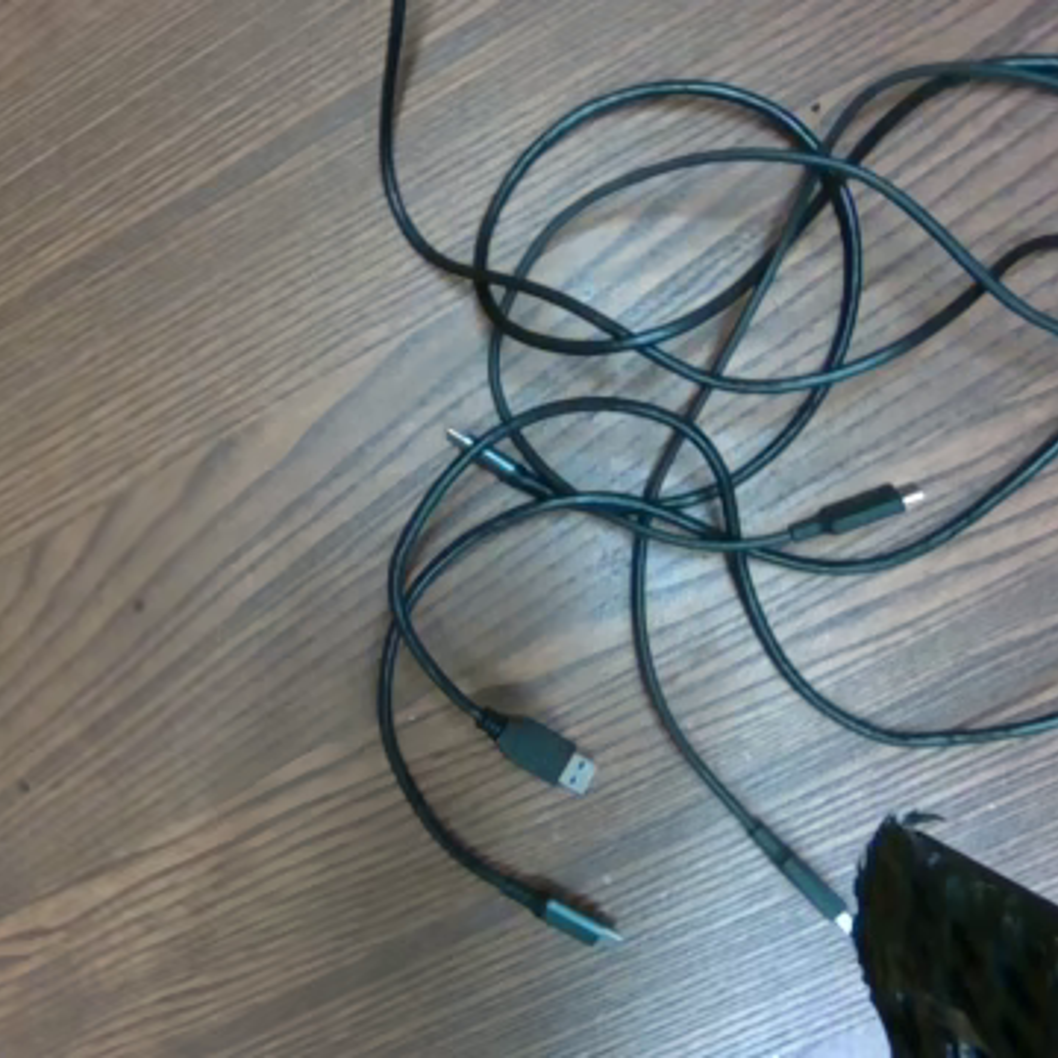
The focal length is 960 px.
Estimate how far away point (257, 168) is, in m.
0.361
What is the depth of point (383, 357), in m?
0.351
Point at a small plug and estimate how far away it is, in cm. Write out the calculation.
Position in the image: (539, 750)
Edges: (503, 729), (592, 780)
Size in the image = sqrt((592 - 503)^2 + (780 - 729)^2) = 103 px
Real size: about 3.6 cm
Distance from the camera = focal length * real size / size in the image = 960 * 3.6 / 103 = 33.6 cm
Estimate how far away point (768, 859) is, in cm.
32.6
